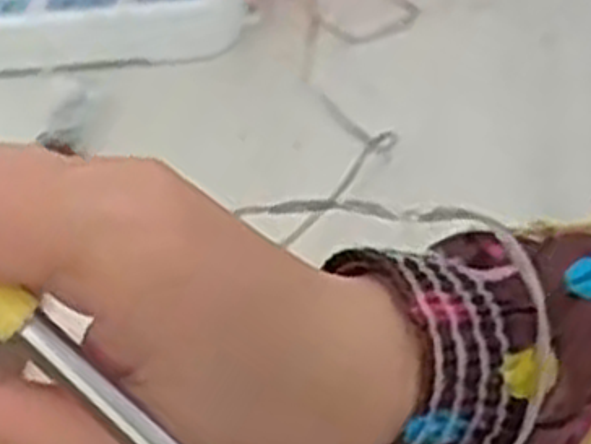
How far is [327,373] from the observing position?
265mm

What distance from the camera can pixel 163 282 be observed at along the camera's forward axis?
9.47 inches

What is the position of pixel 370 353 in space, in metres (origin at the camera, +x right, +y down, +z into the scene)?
(0.017, 0.030, 0.278)

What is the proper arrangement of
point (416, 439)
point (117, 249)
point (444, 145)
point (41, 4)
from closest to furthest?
point (117, 249)
point (416, 439)
point (444, 145)
point (41, 4)

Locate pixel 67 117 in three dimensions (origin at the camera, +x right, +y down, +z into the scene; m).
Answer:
(-0.101, -0.046, 0.544)

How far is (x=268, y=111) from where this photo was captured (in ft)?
1.78

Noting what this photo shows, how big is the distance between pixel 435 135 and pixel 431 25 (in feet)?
0.28

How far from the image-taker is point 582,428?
288mm

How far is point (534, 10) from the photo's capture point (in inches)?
24.34

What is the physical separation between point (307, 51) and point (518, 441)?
323 mm

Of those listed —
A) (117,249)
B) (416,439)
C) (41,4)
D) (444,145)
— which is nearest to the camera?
(117,249)

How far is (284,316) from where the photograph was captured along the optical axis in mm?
259

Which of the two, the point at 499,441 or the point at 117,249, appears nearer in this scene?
the point at 117,249

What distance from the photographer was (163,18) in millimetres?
586

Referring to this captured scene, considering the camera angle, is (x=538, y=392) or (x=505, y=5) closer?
(x=538, y=392)

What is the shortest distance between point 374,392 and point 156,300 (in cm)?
6.0

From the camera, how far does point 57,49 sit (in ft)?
1.91

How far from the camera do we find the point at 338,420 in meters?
0.27

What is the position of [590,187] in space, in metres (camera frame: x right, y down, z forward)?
(0.116, -0.013, 0.500)

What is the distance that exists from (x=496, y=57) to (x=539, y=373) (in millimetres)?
305

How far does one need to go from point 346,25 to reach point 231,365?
376 mm

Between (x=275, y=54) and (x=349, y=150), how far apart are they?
7.8 centimetres
